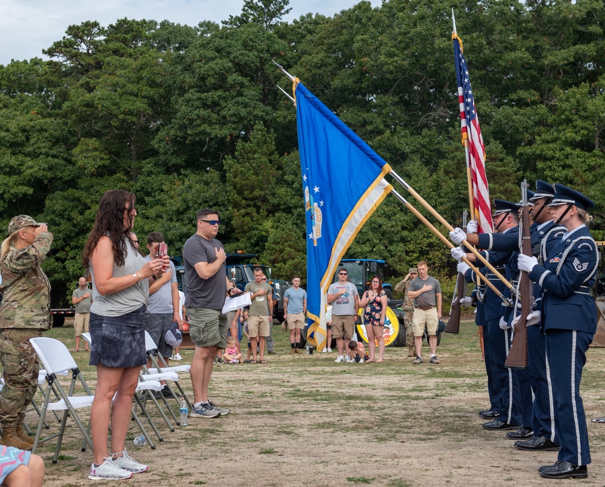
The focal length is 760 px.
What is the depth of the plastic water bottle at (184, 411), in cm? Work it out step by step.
Edges: (184, 399), (184, 426)
Actual size ≈ 27.0 cm
Size in the image = 426 − 399 = 27 px
Depth = focal length × actual size ÷ size in the image = 760 × 27.0 ÷ 27 = 760.0 cm
